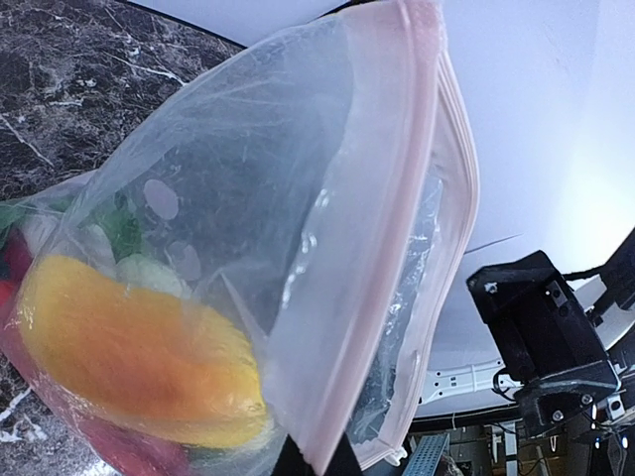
How far would I have to move to get from pixel x=137, y=45 to pixel x=125, y=18 in a straight line? In millimeters, please. Roughly is fine.
~55 mm
Where along the depth axis is pixel x=520, y=276, counting from the camera? In millimeters, please. Roughly is fine.
~182 mm
Looking at this photo, what's the depth of pixel x=125, y=18? In millimeters, please. Roughly is fine.
~381 mm
